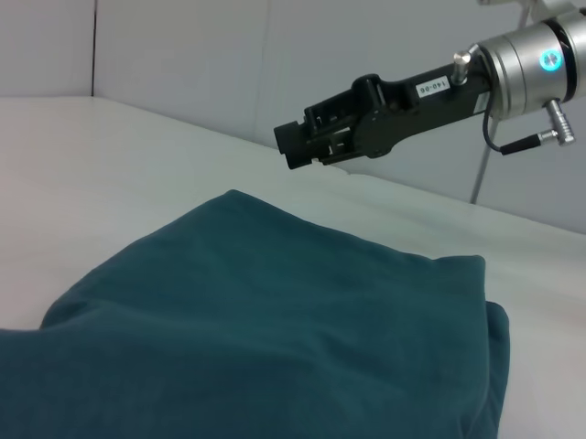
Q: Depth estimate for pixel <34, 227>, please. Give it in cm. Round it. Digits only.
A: 47
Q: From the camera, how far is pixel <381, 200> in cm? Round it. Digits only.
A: 72
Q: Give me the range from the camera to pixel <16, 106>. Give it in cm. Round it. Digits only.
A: 90
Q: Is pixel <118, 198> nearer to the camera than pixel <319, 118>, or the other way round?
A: pixel <319, 118>
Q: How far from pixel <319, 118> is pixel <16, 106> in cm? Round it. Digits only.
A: 69
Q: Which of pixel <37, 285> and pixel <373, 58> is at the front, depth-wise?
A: pixel <37, 285>
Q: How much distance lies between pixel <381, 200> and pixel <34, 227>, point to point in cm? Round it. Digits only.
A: 42
